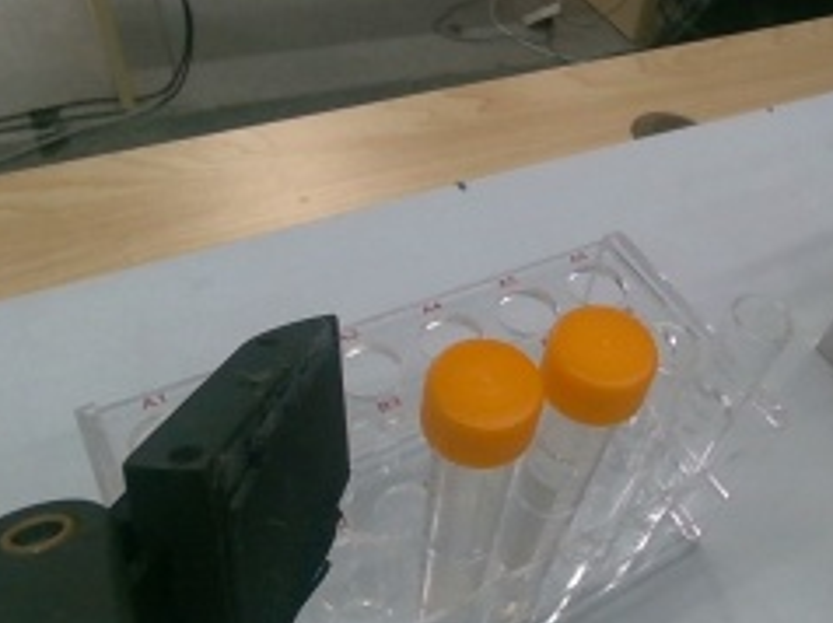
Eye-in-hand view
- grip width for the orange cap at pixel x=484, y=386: 2cm
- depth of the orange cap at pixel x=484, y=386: 13cm
